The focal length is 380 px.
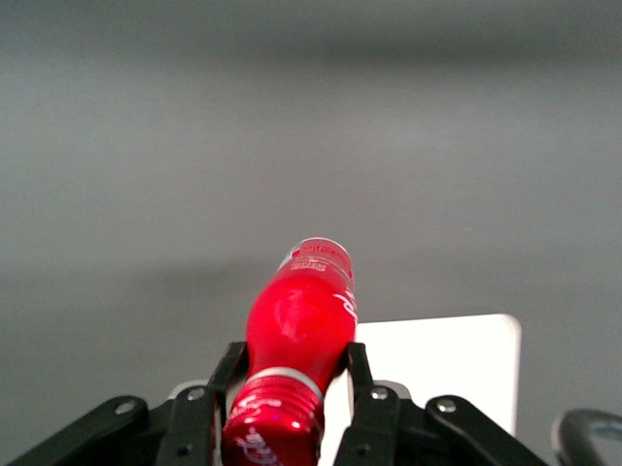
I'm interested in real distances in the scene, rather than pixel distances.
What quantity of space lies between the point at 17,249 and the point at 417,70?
618 mm

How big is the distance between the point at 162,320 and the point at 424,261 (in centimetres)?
40.4

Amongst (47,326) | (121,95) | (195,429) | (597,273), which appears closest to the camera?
(195,429)

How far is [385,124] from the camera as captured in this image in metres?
0.531

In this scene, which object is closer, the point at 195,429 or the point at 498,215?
the point at 195,429

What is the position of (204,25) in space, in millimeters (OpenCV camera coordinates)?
(-147, -276, 493)

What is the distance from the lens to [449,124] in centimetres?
53.7

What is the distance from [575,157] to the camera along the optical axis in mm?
558

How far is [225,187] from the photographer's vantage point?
531 mm

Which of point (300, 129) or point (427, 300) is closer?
point (300, 129)

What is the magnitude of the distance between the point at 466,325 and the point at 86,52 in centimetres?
67.2

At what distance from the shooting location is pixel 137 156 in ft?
1.692

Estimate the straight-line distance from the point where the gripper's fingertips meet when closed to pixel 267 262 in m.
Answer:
0.404

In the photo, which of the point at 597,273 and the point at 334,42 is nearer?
the point at 334,42

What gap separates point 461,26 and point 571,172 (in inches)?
10.77

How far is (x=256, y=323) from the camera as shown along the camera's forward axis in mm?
153

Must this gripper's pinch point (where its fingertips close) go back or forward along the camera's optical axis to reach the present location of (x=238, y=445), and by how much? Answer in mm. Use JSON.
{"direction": "back", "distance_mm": 52}

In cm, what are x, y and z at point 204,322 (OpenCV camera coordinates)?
(-16.7, 13.5, 56.3)

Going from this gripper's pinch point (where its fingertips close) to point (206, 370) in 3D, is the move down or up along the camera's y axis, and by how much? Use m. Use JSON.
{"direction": "down", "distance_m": 0.159}

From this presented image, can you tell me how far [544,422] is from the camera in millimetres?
634

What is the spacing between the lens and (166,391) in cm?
57.8

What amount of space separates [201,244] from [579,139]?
581 millimetres

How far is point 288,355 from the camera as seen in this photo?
0.129 m

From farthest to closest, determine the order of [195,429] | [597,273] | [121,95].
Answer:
[597,273]
[121,95]
[195,429]

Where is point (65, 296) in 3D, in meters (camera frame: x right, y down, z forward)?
(-0.365, 0.092, 0.542)

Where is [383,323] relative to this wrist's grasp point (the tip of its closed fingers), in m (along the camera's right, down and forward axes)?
(0.115, 0.087, 0.427)

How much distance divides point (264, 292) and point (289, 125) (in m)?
0.395
